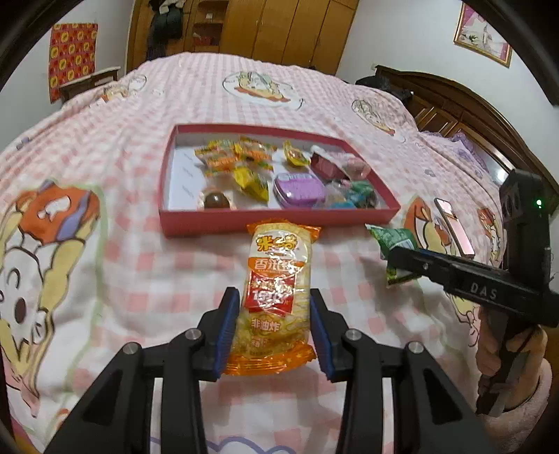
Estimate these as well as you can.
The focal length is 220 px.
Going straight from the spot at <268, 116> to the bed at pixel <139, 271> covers 434 millimeters.
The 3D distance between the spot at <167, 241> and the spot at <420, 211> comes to 349 millimeters.
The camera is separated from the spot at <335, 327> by 85 millimeters.
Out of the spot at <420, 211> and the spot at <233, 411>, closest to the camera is the spot at <233, 411>.
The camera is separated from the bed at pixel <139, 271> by 148 millimeters.
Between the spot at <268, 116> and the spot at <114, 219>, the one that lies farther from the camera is the spot at <268, 116>.
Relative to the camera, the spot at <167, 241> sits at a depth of 170 millimeters.
